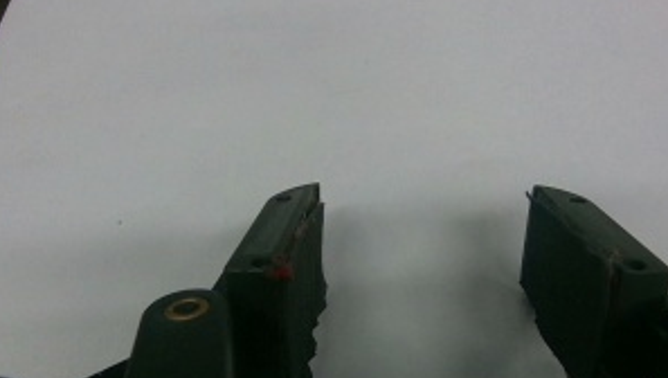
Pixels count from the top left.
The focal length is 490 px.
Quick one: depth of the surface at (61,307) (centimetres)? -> About 12.1 centimetres from the camera.
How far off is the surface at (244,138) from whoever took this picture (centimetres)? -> It's roughly 14.2 centimetres from the lens.
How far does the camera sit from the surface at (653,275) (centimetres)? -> It's roughly 6.2 centimetres from the lens.
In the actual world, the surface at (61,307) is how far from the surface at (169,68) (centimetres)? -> It's about 7.9 centimetres.
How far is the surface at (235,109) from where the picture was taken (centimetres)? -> Somewhere near 14.9 centimetres.
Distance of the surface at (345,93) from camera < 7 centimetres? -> No
